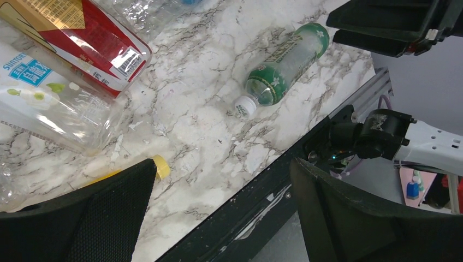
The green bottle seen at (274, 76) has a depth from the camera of 0.348 meters.
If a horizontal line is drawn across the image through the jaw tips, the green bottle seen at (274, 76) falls above it.
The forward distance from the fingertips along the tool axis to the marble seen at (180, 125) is 0.143 meters.
